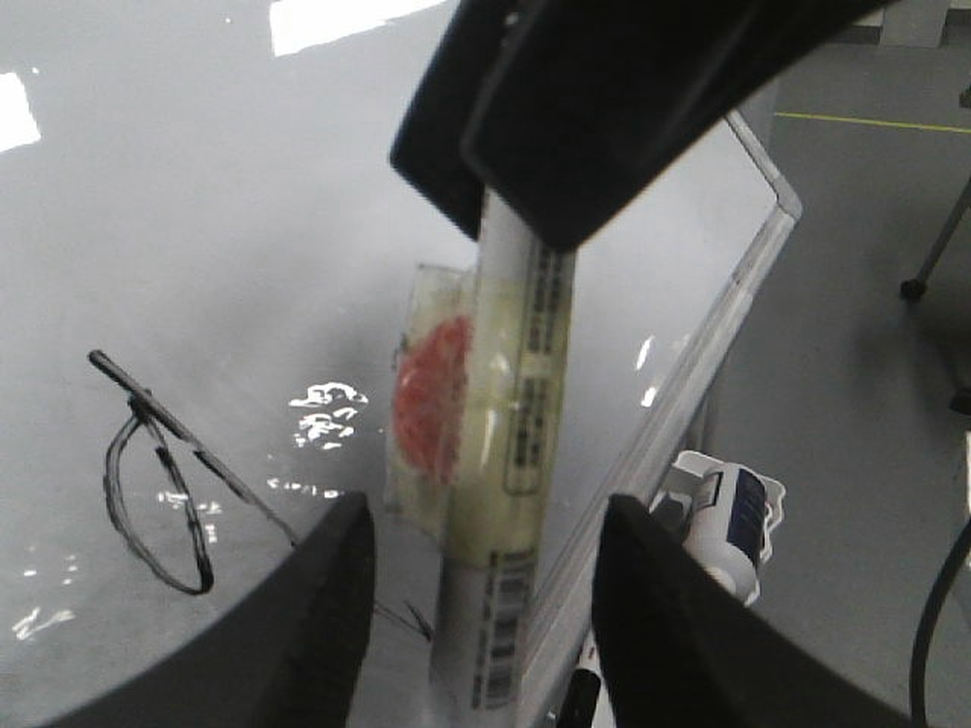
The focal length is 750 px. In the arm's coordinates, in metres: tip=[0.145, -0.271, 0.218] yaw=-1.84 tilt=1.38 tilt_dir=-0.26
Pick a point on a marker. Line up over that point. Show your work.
Marker: at (510, 499)
Where the gripper would land: (483, 546)
Offset right in the image ≈ 0.004 m
Offset up in the image ≈ -0.004 m
Image right, in the arm's axes = (cos(yaw), sin(yaw)) = (cos(-1.84), sin(-1.84)) = (-0.266, -0.964)
Image up, in the arm's axes = (-sin(yaw), cos(yaw)) = (0.964, -0.266)
Move = offset right * image right + offset up * image up = 0.004 * (-0.266, -0.964) + (-0.004) * (0.964, -0.266) = (-0.005, -0.003) m
Target = tip + move = (0.145, -0.271) + (-0.005, -0.003) = (0.140, -0.274) m
Length of the move = sqrt((-0.005)^2 + (-0.003)^2) = 0.006 m
Already lined up (within 0.02 m)? 0.006 < 0.02, so yes
